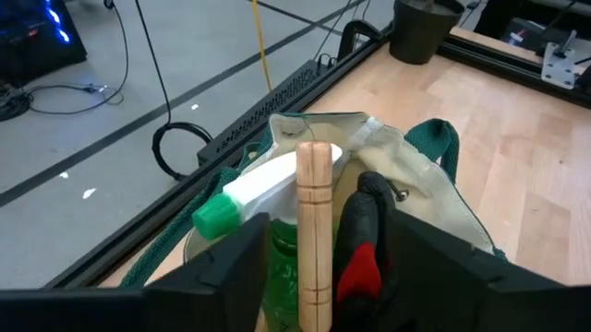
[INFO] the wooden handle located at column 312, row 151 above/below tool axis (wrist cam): 17 mm up
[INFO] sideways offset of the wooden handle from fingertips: 4 mm to the left
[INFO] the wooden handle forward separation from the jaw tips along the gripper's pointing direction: 32 mm
